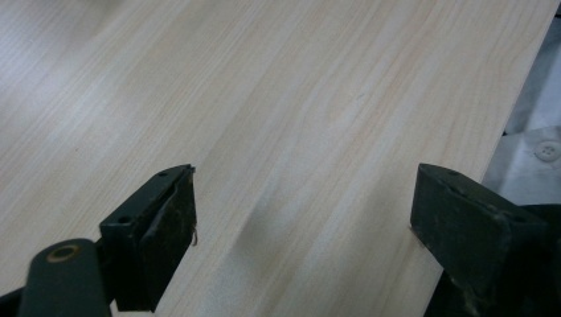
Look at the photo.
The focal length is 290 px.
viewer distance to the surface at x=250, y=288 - 11.6 cm
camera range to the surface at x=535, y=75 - 12.5 cm
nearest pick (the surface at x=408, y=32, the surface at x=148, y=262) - the surface at x=148, y=262
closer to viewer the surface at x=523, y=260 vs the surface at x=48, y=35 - the surface at x=523, y=260
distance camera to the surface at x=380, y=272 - 10.8 cm
